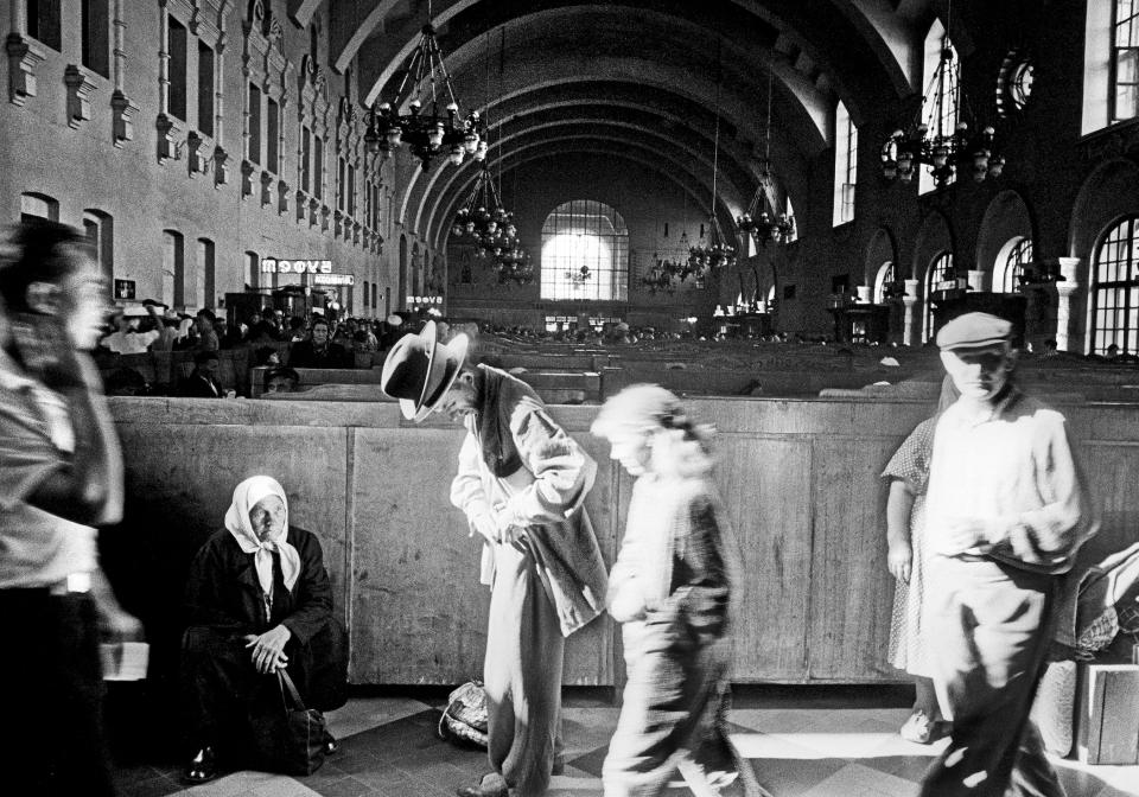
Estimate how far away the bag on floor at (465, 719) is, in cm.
395.1
